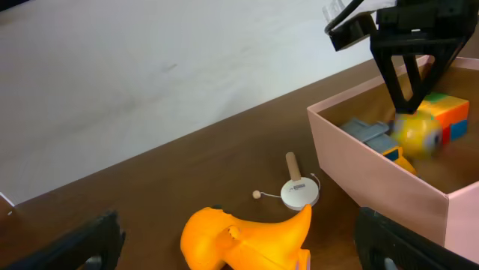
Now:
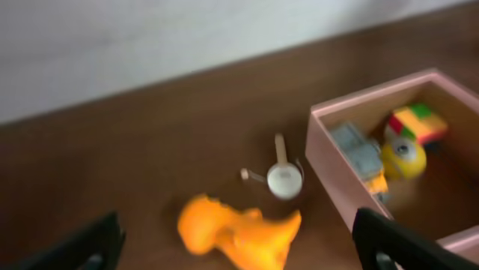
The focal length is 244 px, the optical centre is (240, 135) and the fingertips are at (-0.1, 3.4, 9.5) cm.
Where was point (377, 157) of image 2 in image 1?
[389, 136]
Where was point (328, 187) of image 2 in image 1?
[346, 187]
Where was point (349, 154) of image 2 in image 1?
[359, 138]
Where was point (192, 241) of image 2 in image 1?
[194, 254]
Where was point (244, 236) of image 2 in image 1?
[246, 235]
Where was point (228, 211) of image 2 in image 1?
[230, 217]
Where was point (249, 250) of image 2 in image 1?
[254, 248]
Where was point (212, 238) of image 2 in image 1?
[214, 245]
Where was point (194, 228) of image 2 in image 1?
[195, 239]
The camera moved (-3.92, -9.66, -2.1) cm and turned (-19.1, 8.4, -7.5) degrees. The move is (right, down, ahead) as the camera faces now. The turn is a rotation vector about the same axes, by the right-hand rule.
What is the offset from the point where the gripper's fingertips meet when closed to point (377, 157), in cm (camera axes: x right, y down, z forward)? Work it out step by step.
Same point in image 1: (389, 136)
Lens distortion: small
With the camera's turn undone = (389, 136) rotated by (19.1, -8.4, 7.5) degrees = (352, 72)
Shift in y = 72 - 157 = -85 px
Pixels from centre = 72 - 135 = -63 px
Depth = (focal length * move down - pixels from centre * move ahead) / shift = (244 * (-9.66) - (-63) * (-2.1)) / (-85) = (-2357.04 - 132.3) / (-85) = -2489.34 / (-85) = 29.3 cm
Right of the camera ≈ 16.6 cm
Down from the camera ≈ 2.7 cm
Offset = (right, down, depth) - fingertips = (16.6, 2.7, 29.3) - (-0.1, 3.4, 9.5) = (16.7, -0.7, 19.8) cm
Between the fingers? no
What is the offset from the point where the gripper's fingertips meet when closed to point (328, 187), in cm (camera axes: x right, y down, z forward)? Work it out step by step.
Same point in image 1: (346, 187)
Lens distortion: small
With the camera's turn undone = (346, 187) rotated by (19.1, -8.4, 7.5) degrees = (302, 115)
Shift in y = 115 - 187 = -72 px
Pixels from centre = 115 - 135 = -20 px
Depth = (focal length * move down - pixels from centre * move ahead) / shift = (244 * (-9.66) - (-20) * (-2.1)) / (-72) = (-2357.04 - 42) / (-72) = -2399.04 / (-72) = 33.3 cm
Right of the camera = (x - centre x) * depth / focal length = (328 - 240) * 33.3 / 244 = 12.0 cm
Down from the camera = (y - centre y) * depth / focal length = (187 - 135) * 33.3 / 244 = 7.1 cm
Offset = (right, down, depth) - fingertips = (12.0, 7.1, 33.3) - (-0.1, 3.4, 9.5) = (12.1, 3.7, 23.8) cm
Between the fingers? no
